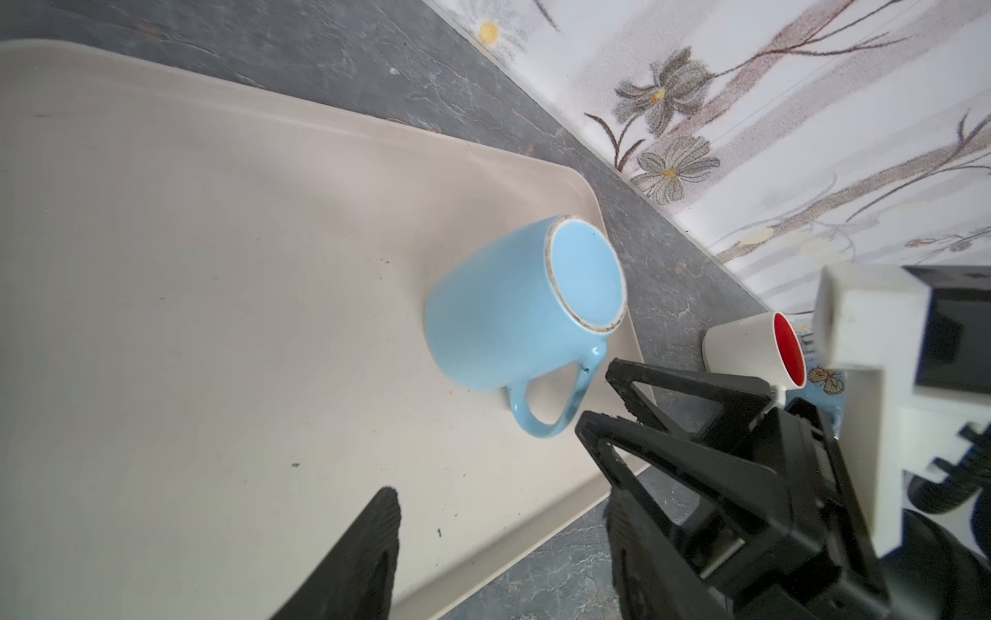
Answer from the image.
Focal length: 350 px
Does the part of the beige tray at pixel 232,231 lie within pixel columns 0 to width / 2?
Yes.
With image rows numbered from the top starting at zero, is the row number of the blue mug larger than that of the handle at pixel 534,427?
No.
When adding a border on one side to centre the beige tray at pixel 232,231, which side gets the border, left or right?
Left.
